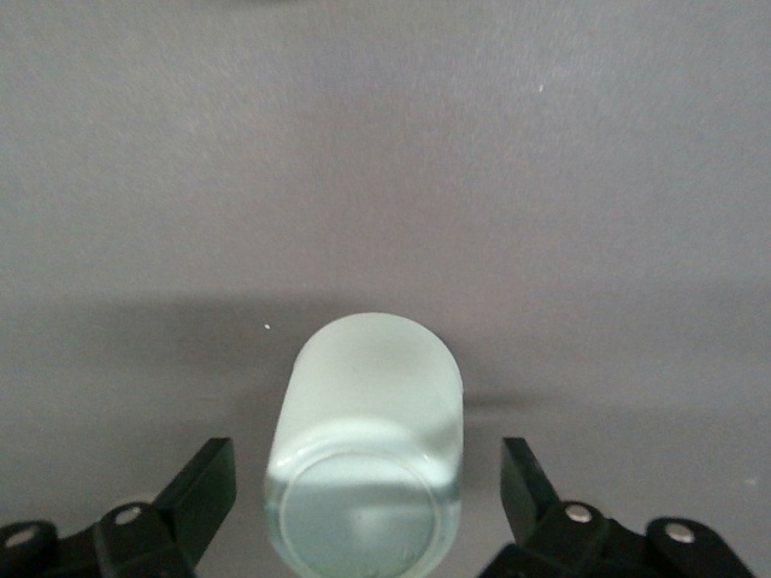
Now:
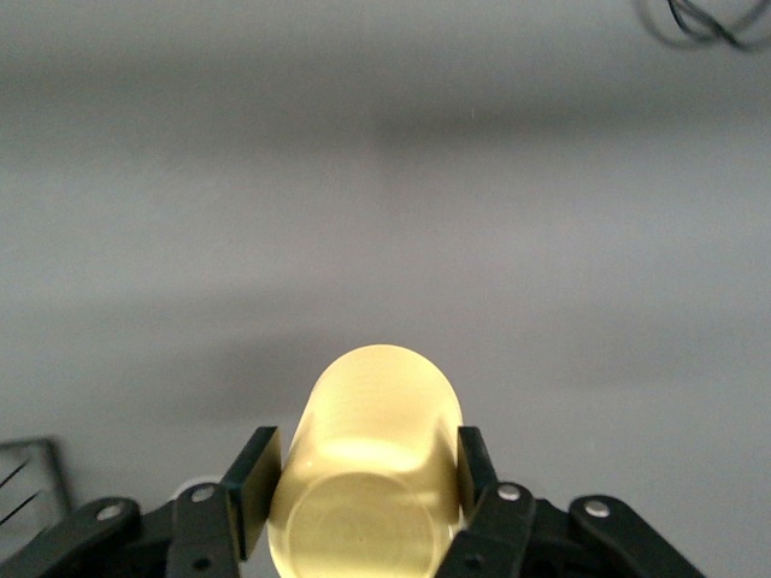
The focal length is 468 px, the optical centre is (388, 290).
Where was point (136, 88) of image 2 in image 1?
out of view
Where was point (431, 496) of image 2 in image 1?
moved
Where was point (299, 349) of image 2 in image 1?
[99, 207]
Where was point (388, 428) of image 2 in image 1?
moved
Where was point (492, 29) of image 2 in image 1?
out of view
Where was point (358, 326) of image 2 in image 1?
[237, 159]
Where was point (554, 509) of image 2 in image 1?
on the gripper
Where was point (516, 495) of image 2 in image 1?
on the gripper
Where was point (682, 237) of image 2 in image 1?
out of view
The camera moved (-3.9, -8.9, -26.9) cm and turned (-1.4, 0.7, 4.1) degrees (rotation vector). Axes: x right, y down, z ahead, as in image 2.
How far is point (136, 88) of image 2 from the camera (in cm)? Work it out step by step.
In image 1: out of view, so can't triangulate
Depth ≈ 41.0 cm
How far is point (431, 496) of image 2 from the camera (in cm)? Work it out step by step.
In image 1: it moved, so can't triangulate
Depth ≈ 12.3 cm
